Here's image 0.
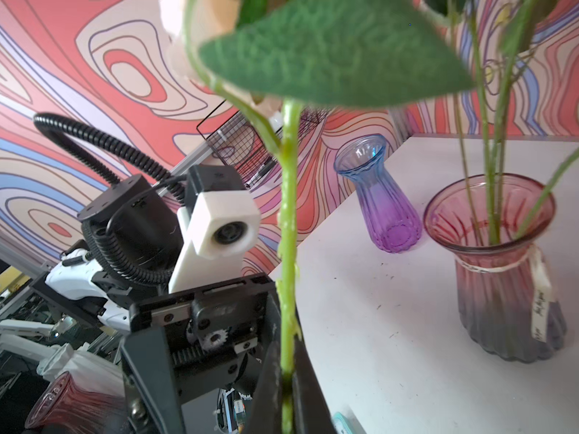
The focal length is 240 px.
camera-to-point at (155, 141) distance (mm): 589
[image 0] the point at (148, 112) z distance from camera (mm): 567
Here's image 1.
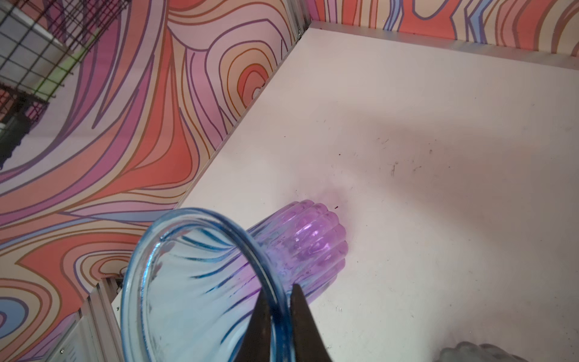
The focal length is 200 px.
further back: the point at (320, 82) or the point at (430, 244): point at (320, 82)
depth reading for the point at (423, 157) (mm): 282
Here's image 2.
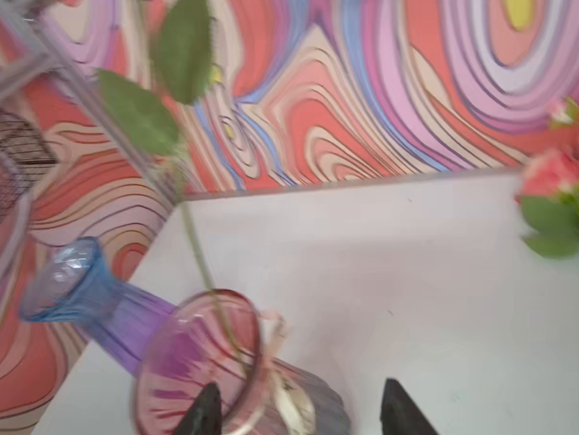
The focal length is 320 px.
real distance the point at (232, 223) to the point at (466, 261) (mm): 436
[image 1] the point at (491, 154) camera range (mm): 254
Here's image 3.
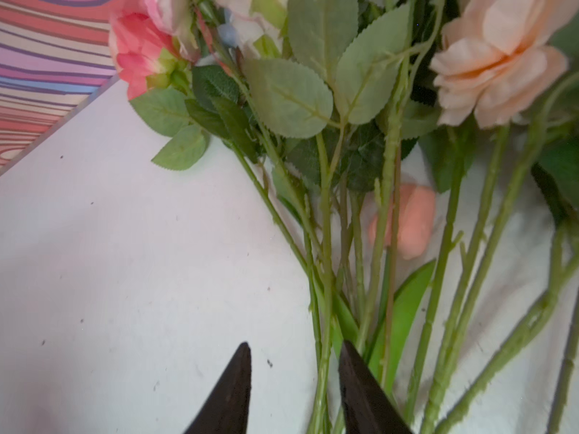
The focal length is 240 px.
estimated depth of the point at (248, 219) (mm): 201
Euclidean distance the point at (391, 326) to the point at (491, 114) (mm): 112
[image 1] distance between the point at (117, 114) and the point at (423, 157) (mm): 482
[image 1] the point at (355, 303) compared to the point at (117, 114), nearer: point at (355, 303)
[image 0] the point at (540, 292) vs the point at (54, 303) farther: point at (54, 303)
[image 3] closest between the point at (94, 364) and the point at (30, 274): point at (94, 364)
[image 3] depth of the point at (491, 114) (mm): 111
